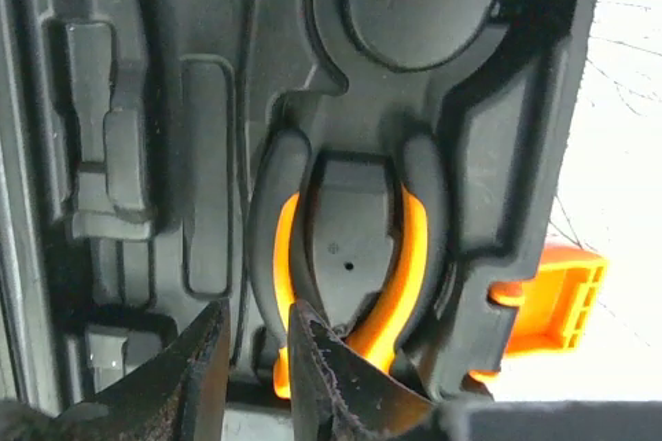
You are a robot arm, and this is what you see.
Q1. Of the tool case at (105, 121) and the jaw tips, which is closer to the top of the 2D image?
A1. the tool case at (105, 121)

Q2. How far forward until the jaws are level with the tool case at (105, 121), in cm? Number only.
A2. 3.7

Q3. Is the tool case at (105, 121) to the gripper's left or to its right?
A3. left

